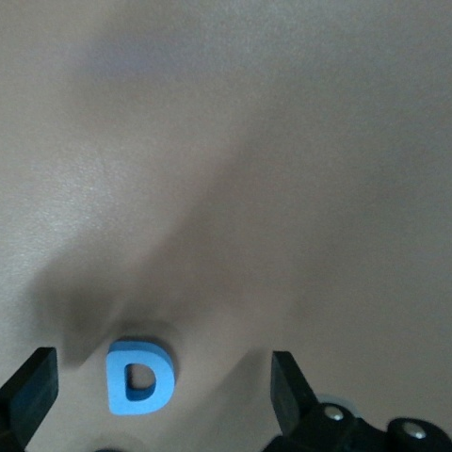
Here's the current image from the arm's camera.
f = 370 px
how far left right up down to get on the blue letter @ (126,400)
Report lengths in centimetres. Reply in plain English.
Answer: You'd go 1.6 cm to the left and 1.1 cm down.
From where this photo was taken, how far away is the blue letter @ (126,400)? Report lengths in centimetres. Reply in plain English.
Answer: Its depth is about 15.7 cm.
